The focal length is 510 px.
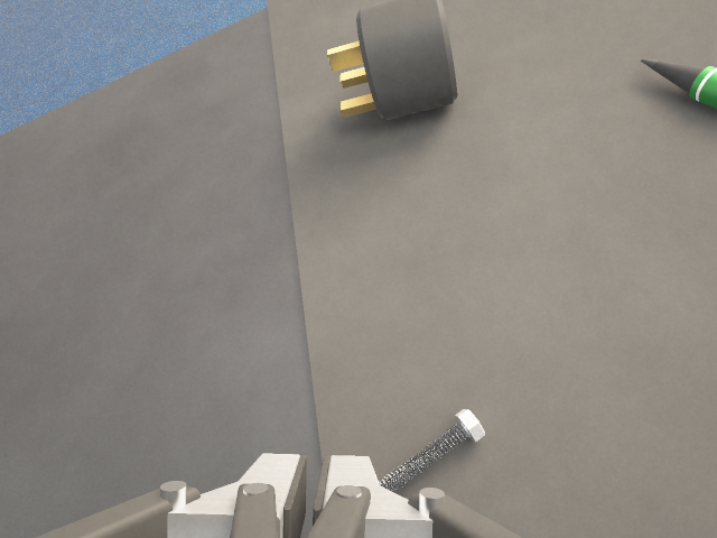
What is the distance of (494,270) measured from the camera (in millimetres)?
169

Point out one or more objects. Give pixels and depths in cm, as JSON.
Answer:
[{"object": "bolt", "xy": [436, 450], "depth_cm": 13.4}, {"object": "plug", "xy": [398, 59], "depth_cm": 19.7}]

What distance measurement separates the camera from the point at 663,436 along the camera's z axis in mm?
127

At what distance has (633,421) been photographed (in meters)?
0.131

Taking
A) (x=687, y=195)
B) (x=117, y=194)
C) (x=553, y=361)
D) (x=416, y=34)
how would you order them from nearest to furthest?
(x=553, y=361) → (x=687, y=195) → (x=416, y=34) → (x=117, y=194)

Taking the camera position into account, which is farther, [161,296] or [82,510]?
[161,296]

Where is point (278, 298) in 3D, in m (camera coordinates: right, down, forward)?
(-0.029, 0.011, 0.188)

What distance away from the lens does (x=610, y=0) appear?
23.9 cm

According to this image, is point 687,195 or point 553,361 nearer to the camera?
point 553,361

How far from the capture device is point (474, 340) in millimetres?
156

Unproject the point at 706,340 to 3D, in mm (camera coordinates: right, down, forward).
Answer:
(93, 19, 138)

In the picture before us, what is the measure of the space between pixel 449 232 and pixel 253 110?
0.141 metres

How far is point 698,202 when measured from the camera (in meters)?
0.163

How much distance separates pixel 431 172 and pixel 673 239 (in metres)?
0.087

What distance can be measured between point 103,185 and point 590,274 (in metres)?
0.234

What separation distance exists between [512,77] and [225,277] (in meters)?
0.150

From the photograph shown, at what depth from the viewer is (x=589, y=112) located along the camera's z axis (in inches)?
7.86

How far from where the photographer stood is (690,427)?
12.6 cm
